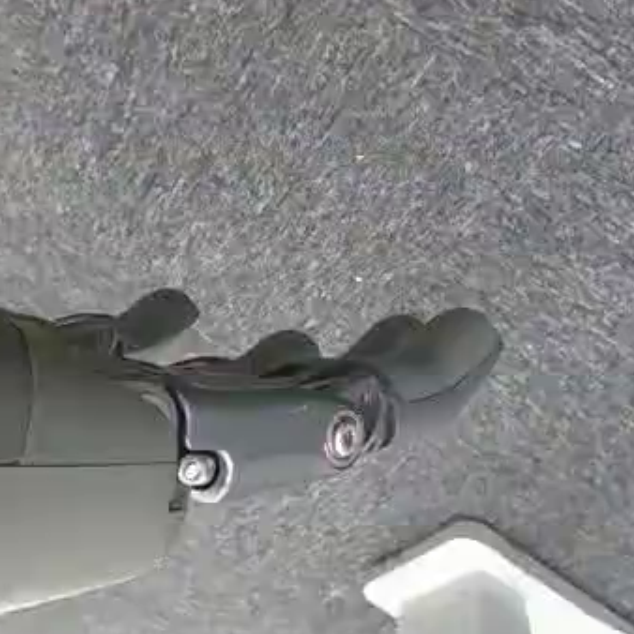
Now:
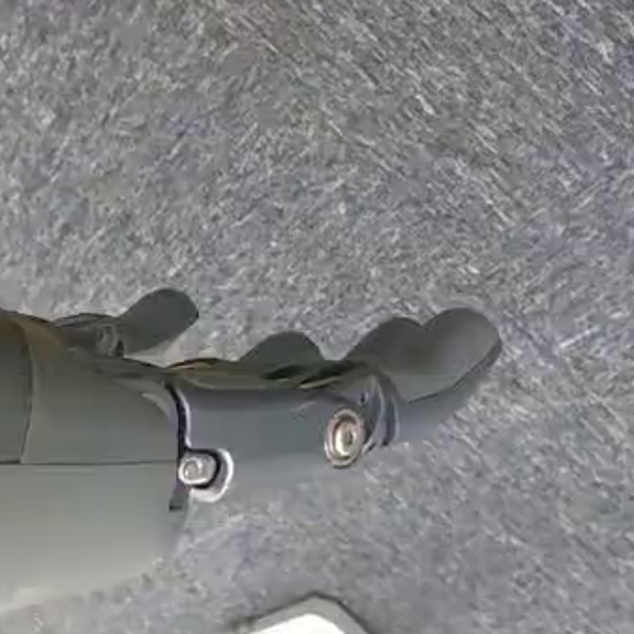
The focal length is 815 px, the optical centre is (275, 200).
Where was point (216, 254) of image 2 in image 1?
[302, 179]
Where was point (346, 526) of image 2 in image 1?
[479, 441]
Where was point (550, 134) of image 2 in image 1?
out of view
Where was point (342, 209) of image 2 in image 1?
[425, 105]
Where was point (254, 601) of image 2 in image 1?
[398, 533]
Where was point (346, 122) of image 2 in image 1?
[414, 11]
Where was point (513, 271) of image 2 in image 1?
[618, 137]
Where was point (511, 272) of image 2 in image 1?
[617, 140]
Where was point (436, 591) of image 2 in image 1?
[585, 496]
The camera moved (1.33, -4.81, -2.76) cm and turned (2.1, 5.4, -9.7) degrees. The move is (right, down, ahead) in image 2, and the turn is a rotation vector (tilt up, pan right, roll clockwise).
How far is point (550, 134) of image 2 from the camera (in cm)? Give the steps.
Match in image 1: out of view, so can't triangulate
Estimated depth: about 67.5 cm
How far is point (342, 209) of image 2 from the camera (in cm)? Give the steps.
Match in image 1: (425, 105)
Lens distortion: small
With the camera's turn undone = (425, 105) rotated by (-2.1, -5.4, 9.7) degrees = (358, 156)
Disparity in y = 156 - 209 = -53 px
Pixels from centre = 156 - 200 = -44 px
Depth = (focal length * move down - pixels from centre * move ahead) / disparity = (815 * (-4.81) - (-44) * (-2.76)) / (-53) = (-3920.15 - 121.44) / (-53) = -4041.59 / (-53) = 76.3 cm
